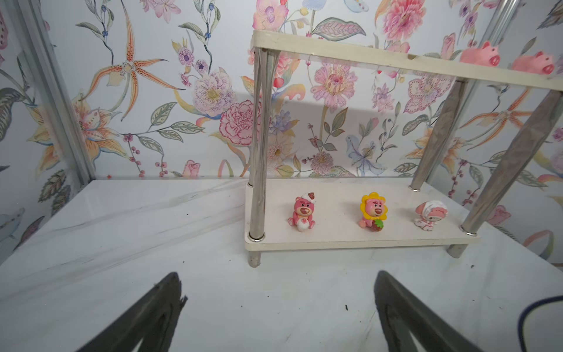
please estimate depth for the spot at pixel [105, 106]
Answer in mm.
~510 millimetres
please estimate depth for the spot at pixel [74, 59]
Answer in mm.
~457 millimetres
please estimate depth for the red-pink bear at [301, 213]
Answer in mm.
~359 millimetres
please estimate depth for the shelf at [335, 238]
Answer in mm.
~367 millimetres
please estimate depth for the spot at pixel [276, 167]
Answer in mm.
~696 millimetres
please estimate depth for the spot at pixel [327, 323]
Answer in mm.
~302 millimetres
